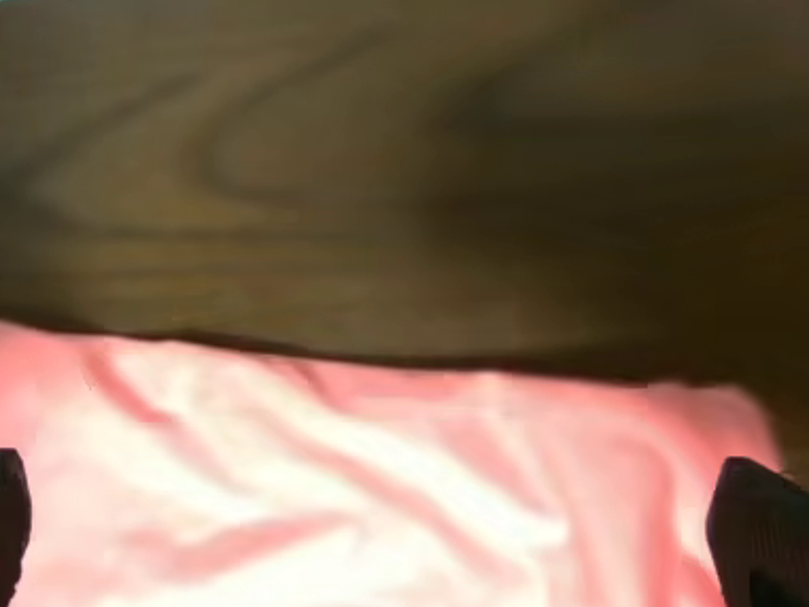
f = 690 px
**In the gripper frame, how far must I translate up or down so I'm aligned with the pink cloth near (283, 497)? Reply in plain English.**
The gripper's vertical error to the pink cloth near (283, 497), expressed in its own frame, is 0.097 m down.

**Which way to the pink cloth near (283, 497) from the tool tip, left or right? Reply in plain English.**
For alignment with the pink cloth near (283, 497), the direction of travel is left.

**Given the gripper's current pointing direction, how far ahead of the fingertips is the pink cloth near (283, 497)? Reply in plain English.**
To be level with the pink cloth near (283, 497), the gripper must still advance 0.104 m.

